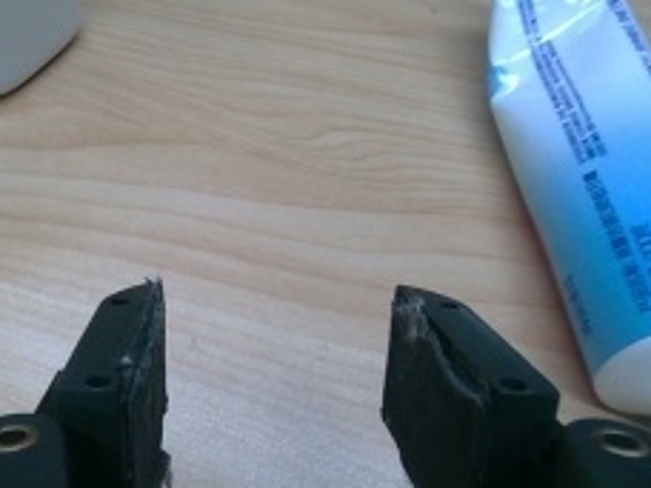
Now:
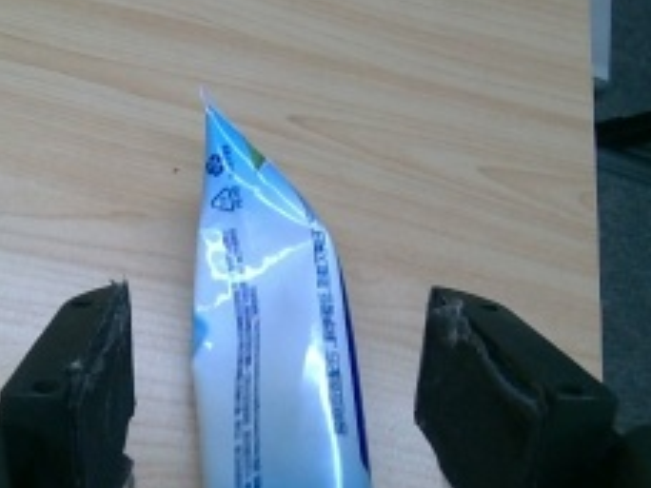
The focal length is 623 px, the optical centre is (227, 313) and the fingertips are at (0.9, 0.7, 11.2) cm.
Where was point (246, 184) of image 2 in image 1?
out of view
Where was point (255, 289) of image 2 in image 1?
[551, 42]
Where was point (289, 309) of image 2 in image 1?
[592, 45]
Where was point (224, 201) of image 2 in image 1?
out of view
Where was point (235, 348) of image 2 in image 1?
[538, 78]
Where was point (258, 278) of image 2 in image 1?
[555, 30]
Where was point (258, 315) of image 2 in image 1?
[557, 56]
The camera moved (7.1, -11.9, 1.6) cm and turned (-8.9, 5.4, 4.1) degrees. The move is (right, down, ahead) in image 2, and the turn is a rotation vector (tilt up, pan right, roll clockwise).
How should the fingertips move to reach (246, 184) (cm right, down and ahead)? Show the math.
Same point in image 1: out of view, so can't triangulate
Depth ≈ 17.8 cm
Right of the camera = (x - centre x) · depth / focal length = (246 - 227) · 17.8 / 623 = 0.5 cm
Down from the camera = (y - centre y) · depth / focal length = (184 - 313) · 17.8 / 623 = -3.7 cm
Offset = (right, down, depth) - fingertips = (0.5, -3.7, 17.8) - (0.9, 0.7, 11.2) = (-0.4, -4.4, 6.6) cm
Between the fingers? no
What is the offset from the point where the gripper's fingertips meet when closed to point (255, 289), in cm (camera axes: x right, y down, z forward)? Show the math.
Same point in image 1: (551, 42)
Lens distortion: small
Corrected for the turn = (551, 42) rotated by (8.9, -5.4, -4.1) degrees = (480, -89)
Disparity in y = -89 - 289 = -378 px
Pixels from centre = -89 - 313 = -402 px
Depth = (focal length · move down - pixels from centre · move ahead) / disparity = (623 · (-11.9) - (-402) · 1.6) / (-378) = (-7413.7 - (-643.2)) / (-378) = -6770.5 / (-378) = 17.9 cm
Right of the camera = (x - centre x) · depth / focal length = (255 - 227) · 17.9 / 623 = 0.8 cm
Down from the camera = (y - centre y) · depth / focal length = (289 - 313) · 17.9 / 623 = -0.7 cm
Offset = (right, down, depth) - fingertips = (0.8, -0.7, 17.9) - (0.9, 0.7, 11.2) = (-0.1, -1.4, 6.7) cm
Between the fingers? no
